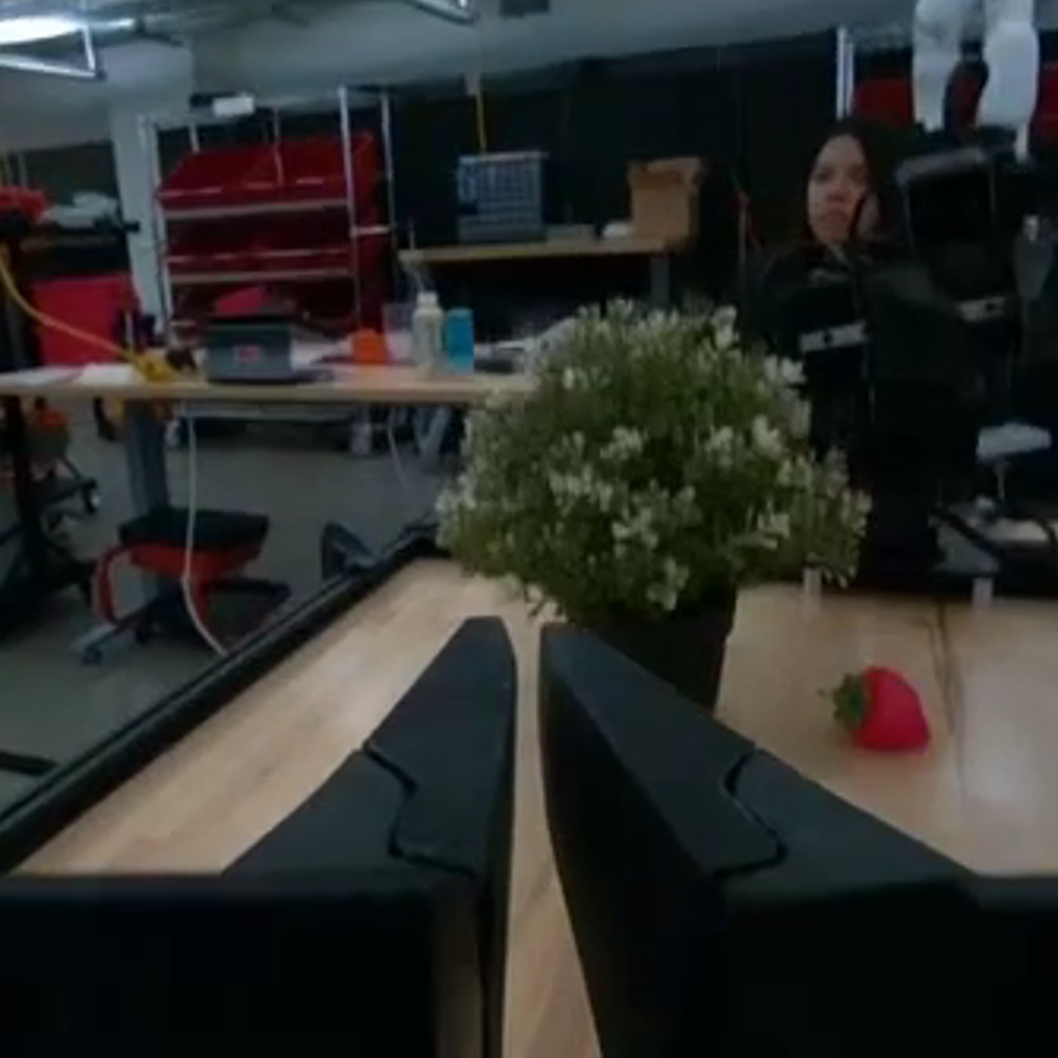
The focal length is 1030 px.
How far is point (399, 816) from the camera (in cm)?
6.4
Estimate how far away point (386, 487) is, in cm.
434.5
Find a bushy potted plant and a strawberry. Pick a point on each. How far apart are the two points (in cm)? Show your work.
Bushy potted plant: pixel (652, 494), depth ≈ 48.2 cm
Strawberry: pixel (876, 705), depth ≈ 51.4 cm
Offset in the image plane ≈ 16.1 cm
Depth offset = 51.4 - 48.2 = 3.2 cm
Total distance = √(offset in the image plane² + depth offset²) = √(16.1² + 3.2²) = 16.4 cm
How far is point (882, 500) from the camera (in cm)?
70.8
